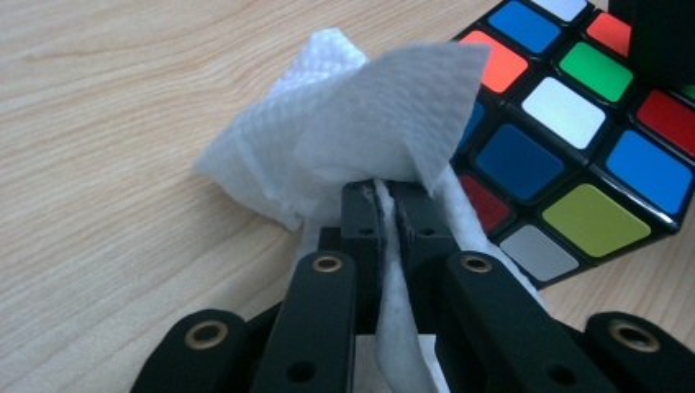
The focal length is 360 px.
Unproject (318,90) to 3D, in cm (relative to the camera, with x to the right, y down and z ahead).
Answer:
(-0.6, -2.4, 8.1)

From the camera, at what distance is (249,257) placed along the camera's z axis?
0.10 metres

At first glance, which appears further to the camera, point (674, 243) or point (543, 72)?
point (674, 243)

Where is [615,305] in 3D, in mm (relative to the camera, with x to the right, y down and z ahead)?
(88, 36, 114)

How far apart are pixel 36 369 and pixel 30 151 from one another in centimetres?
6.4

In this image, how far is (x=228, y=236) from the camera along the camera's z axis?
104 mm

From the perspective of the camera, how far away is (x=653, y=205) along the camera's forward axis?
0.203 feet

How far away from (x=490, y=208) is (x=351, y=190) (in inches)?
1.29

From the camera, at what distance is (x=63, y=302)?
0.09 metres

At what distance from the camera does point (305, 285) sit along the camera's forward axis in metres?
0.06

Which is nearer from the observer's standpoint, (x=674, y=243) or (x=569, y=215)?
(x=569, y=215)

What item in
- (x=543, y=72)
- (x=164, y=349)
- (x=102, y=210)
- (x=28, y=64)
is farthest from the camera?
(x=28, y=64)

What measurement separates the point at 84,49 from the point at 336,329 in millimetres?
143

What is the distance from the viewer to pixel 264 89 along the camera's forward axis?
0.440 feet

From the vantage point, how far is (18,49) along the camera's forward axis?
0.409ft

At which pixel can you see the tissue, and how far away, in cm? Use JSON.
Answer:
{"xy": [361, 130], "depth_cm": 8.0}

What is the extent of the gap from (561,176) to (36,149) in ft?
0.47

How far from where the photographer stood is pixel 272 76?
0.453 feet
